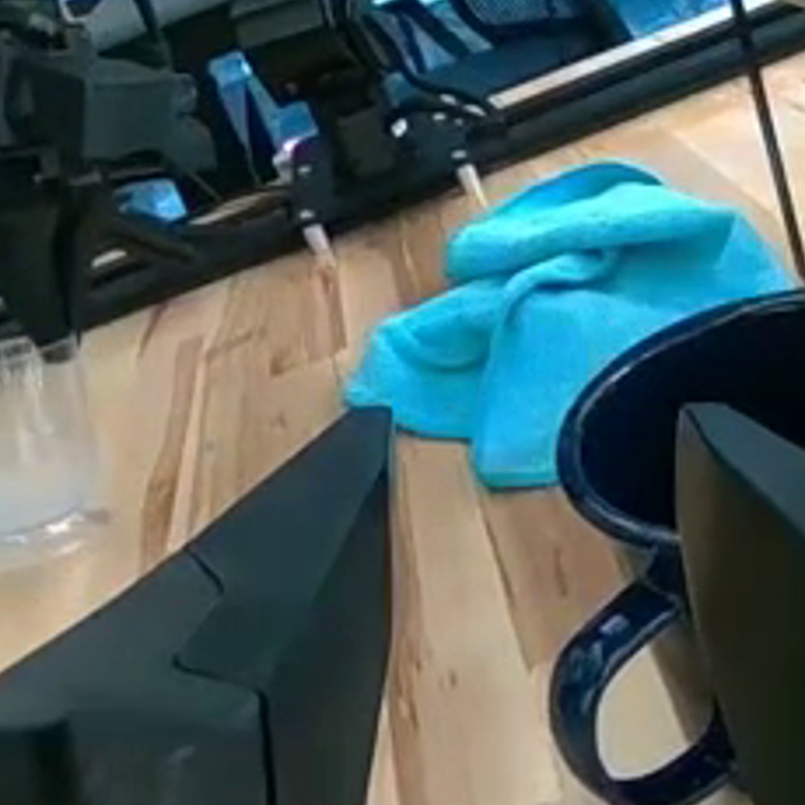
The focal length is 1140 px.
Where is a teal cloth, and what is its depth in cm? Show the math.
Pixel: (603, 253)
Edge pixels: (415, 432), (695, 199)
Apparent span = √((695 − 415)² + (432 − 199)²) = 364 px
Actual span ≈ 16.2 cm
Distance = focal length × actual span / apparent span = 1140 × 16.2 / 364 = 50.7 cm
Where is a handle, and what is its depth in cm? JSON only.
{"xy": [649, 796], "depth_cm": 25.5}
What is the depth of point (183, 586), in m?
0.068
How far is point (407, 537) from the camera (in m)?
0.428
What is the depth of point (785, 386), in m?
0.309
